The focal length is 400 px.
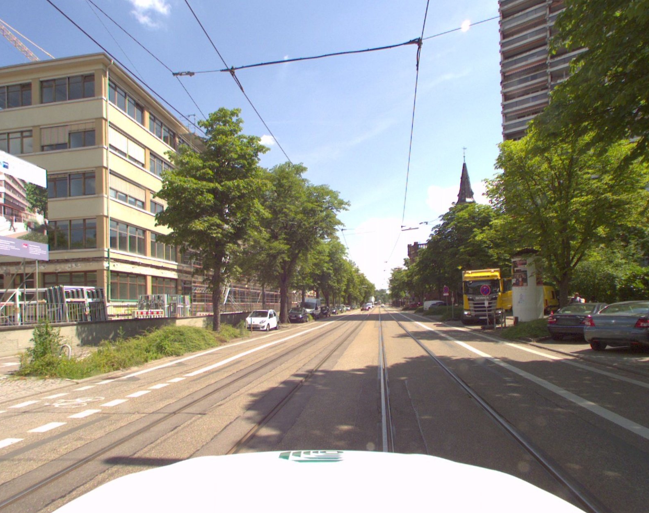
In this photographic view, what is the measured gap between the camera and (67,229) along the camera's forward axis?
31.1 meters

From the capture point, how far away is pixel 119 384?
8251 millimetres

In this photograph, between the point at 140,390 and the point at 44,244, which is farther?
the point at 44,244

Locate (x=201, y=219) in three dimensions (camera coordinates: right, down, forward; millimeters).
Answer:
(-5516, -1582, 17666)

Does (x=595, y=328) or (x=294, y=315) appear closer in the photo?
(x=595, y=328)

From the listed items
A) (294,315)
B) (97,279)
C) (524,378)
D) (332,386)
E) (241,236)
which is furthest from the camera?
(294,315)

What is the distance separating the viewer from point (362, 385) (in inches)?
285

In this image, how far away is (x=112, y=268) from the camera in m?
31.1

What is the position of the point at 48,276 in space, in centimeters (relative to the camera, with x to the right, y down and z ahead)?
(-2302, 169, 3191)

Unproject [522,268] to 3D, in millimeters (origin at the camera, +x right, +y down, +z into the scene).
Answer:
(10855, 711, 22585)

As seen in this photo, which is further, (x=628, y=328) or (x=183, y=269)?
(x=183, y=269)

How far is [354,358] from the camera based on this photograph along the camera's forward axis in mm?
11025

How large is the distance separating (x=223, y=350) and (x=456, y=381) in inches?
368

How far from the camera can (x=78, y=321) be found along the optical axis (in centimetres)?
1737

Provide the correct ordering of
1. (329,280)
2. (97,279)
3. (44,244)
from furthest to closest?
(329,280) → (97,279) → (44,244)

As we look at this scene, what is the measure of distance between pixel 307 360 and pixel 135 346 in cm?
574

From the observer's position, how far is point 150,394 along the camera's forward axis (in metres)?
7.05

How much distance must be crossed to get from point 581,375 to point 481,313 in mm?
19098

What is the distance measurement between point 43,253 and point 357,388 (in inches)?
546

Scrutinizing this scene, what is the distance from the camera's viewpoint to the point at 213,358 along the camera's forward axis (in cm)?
1220

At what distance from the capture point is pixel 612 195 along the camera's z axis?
53.7ft

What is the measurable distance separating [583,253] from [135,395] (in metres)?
20.6

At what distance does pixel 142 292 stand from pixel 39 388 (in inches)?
1170
